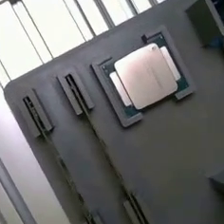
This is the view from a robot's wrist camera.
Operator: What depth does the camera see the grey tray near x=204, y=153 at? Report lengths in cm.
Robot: 30.3 cm
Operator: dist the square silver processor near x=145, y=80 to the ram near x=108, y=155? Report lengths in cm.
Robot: 6.6 cm
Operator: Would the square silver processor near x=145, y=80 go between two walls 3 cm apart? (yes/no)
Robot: No
